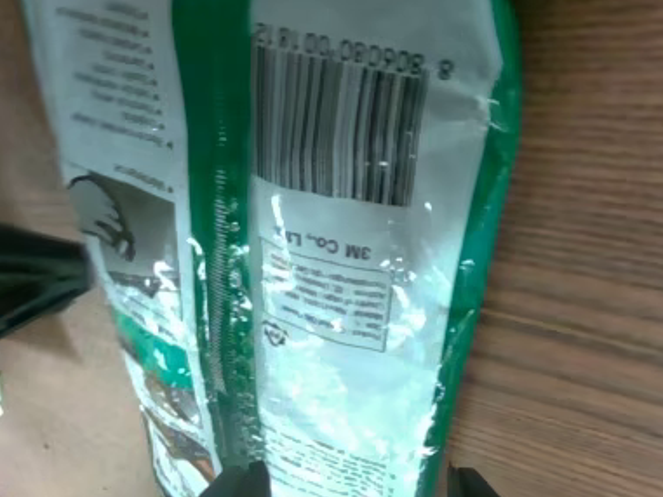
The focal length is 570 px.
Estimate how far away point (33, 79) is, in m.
0.182
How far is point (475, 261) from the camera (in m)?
0.119
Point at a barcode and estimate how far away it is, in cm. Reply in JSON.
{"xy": [334, 110], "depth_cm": 10.8}
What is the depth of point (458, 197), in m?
0.111
